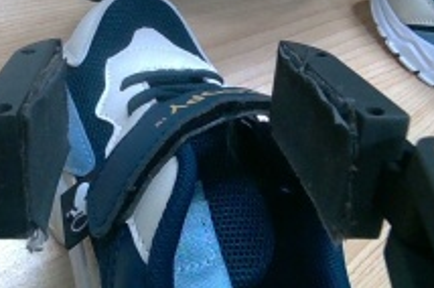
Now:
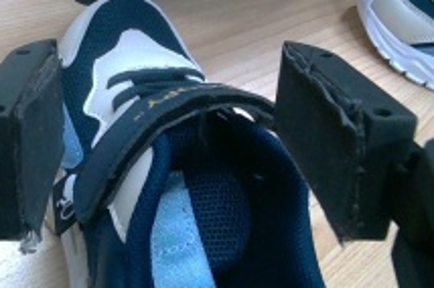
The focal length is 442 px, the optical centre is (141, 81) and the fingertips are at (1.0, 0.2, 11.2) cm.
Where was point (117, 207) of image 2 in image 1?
[137, 222]
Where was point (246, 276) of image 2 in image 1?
out of view
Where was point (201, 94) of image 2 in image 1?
[228, 99]
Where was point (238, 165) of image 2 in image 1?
[262, 176]
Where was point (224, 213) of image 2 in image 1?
[246, 228]
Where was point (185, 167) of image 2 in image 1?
[204, 176]
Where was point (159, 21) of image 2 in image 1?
[173, 19]
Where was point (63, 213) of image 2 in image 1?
[74, 225]
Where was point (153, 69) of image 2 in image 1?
[169, 71]
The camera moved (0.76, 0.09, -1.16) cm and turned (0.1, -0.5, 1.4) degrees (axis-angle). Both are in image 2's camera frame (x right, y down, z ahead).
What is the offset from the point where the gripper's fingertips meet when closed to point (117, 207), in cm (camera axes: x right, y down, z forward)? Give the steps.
Same point in image 1: (137, 222)
Lens distortion: small
Corrected for the turn = (137, 222) rotated by (-0.1, 0.5, -1.4) degrees = (144, 223)
Disparity in x = 144 - 117 = 27 px
Pixels from centre = 144 - 141 = 3 px
Depth = (focal length * move right - pixels from centre * move ahead) / disparity = (442 * 0.76 - 3 * (-1.16)) / 27 = (335.92 - (-3.48)) / 27 = 339.4 / 27 = 12.6 cm
Right of the camera = (x - centre x) * depth / focal length = (117 - 141) * 12.6 / 442 = -0.7 cm
Down from the camera = (y - centre y) * depth / focal length = (207 - 81) * 12.6 / 442 = 3.6 cm
From the fingertips = (right, down, depth) - fingertips = (-0.7, 3.6, 12.6) - (1.0, 0.2, 11.2) = (-1.7, 3.4, 1.4) cm
Between the fingers? no
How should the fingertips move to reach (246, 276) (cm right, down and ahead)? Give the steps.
Same point in image 1: out of view, so can't triangulate
Depth ≈ 15.4 cm
Right of the camera = (x - centre x) * depth / focal length = (246 - 141) * 15.4 / 442 = 3.7 cm
Down from the camera = (y - centre y) * depth / focal length = (276 - 81) * 15.4 / 442 = 6.8 cm
From the fingertips = (right, down, depth) - fingertips = (3.7, 6.8, 15.4) - (1.0, 0.2, 11.2) = (2.7, 6.6, 4.2) cm
Between the fingers? no
